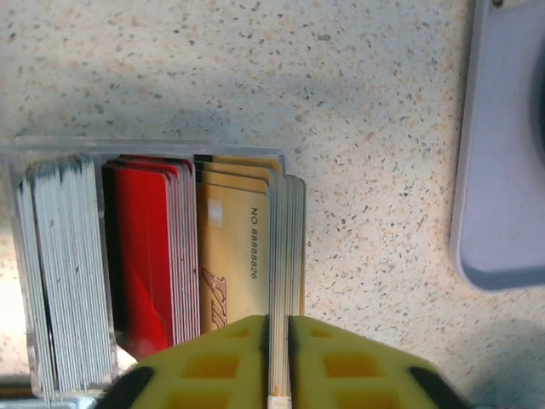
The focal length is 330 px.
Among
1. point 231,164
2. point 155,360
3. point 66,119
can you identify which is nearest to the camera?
point 155,360

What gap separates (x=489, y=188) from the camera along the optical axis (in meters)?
0.213

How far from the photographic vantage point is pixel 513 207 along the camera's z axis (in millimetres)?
220

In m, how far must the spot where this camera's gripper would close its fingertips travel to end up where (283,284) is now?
0.022

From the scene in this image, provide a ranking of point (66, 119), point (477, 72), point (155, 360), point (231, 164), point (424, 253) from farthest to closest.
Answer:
1. point (424, 253)
2. point (477, 72)
3. point (66, 119)
4. point (231, 164)
5. point (155, 360)

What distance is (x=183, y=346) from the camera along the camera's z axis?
0.071 m

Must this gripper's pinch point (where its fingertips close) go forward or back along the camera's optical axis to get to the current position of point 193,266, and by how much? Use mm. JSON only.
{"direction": "forward", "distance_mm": 33}

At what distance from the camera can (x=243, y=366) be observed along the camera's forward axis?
0.209ft

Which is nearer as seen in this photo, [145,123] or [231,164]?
[231,164]

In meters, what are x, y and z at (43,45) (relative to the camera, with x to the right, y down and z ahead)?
(-0.105, -0.074, 0.151)

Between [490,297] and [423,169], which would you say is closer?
[423,169]

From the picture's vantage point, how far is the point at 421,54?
19.0 cm

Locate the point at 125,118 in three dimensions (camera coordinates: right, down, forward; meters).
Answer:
(-0.073, -0.044, 0.164)

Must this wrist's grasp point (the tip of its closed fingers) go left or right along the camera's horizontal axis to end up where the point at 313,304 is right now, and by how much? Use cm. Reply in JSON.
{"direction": "right", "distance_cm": 2.4}

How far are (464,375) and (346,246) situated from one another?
5.84 inches

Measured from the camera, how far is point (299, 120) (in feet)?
0.599

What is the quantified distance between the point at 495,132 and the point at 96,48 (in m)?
0.227

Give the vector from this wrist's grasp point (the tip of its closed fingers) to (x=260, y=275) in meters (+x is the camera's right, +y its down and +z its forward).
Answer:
(-0.006, -0.012, 0.020)

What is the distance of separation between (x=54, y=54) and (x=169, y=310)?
128 mm

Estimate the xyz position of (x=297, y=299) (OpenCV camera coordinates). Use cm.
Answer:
(0.8, 3.1, 11.5)

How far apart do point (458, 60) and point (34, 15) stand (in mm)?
222

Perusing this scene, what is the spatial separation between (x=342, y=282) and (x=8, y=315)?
7.25 inches

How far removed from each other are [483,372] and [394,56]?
0.239 m

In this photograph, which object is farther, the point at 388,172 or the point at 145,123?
the point at 388,172

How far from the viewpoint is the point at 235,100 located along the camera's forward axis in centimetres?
17.3

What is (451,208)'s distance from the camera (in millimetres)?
215

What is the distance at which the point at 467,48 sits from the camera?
19.6 centimetres
